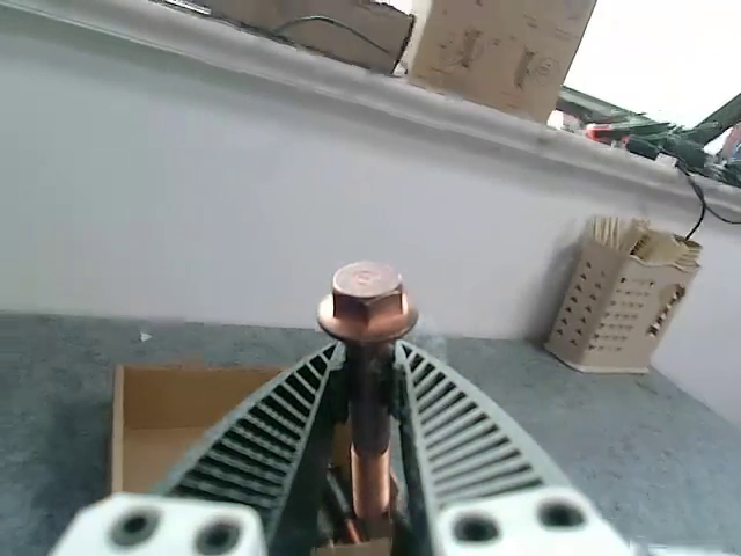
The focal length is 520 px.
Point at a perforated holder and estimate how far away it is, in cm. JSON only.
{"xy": [621, 301], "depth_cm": 63.4}
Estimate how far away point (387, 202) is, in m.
0.54
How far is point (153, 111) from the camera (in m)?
0.42
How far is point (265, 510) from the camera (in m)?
0.08
